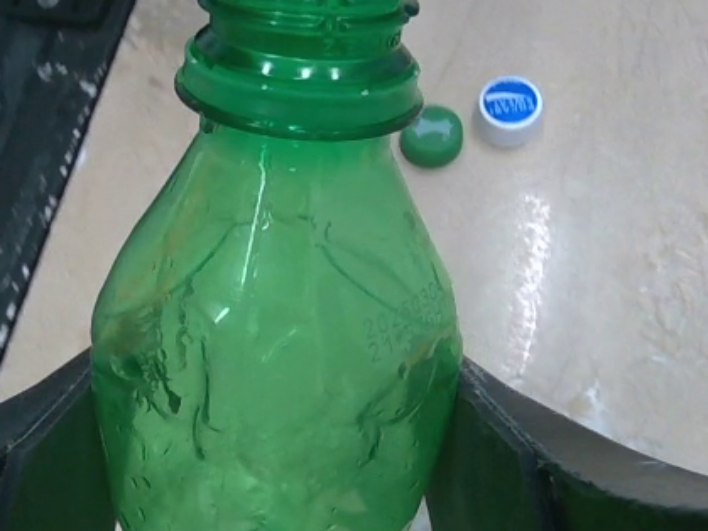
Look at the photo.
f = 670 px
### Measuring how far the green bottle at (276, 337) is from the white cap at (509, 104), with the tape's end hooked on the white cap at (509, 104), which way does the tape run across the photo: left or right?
left

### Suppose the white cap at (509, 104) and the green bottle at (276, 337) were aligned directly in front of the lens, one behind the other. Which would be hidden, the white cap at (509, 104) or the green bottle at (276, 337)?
the white cap

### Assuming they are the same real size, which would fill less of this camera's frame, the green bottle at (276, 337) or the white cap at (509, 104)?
the white cap

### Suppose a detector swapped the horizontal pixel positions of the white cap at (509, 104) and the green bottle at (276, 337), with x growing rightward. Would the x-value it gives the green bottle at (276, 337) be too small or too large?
too large

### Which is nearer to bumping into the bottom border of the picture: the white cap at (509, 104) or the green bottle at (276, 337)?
the green bottle

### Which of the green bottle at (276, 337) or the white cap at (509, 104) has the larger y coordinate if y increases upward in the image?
the white cap

